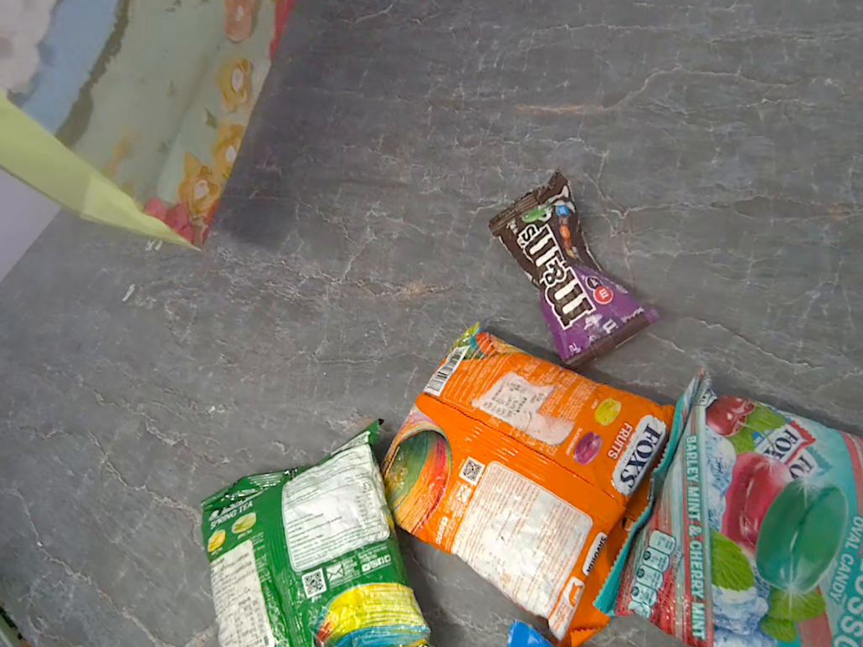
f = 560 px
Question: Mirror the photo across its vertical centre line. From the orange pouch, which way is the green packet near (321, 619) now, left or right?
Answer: Right

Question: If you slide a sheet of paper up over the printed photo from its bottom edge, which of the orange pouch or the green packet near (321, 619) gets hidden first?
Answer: The green packet

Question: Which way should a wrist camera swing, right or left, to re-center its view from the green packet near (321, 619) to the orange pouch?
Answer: Right

